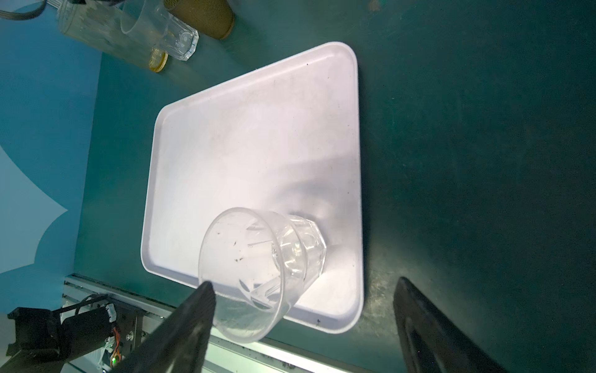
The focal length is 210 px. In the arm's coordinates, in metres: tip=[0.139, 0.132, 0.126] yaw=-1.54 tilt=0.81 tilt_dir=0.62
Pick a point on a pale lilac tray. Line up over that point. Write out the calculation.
Pale lilac tray: at (258, 145)
Where the gripper would land: (361, 250)
Offset right in the image ≈ -0.128 m
Offset up in the image ≈ 0.114 m
Image right, in the arm's axes = (cos(yaw), sin(yaw)) = (cos(-1.54), sin(-1.54)) = (0.031, -1.000)
Image up, in the arm's axes = (-sin(yaw), cos(yaw)) = (1.000, 0.031)
Move = offset right × image right + offset up × image up = -0.128 × (0.031, -1.000) + 0.114 × (1.000, 0.031) = (0.110, 0.132) m
New position = tip + move = (0.139, 0.132) + (0.110, 0.132) = (0.249, 0.264) m
Distance to move = √(0.110² + 0.132²) = 0.172 m
Lined up before moving (within 0.02 m)? 0.172 ≥ 0.02, so no
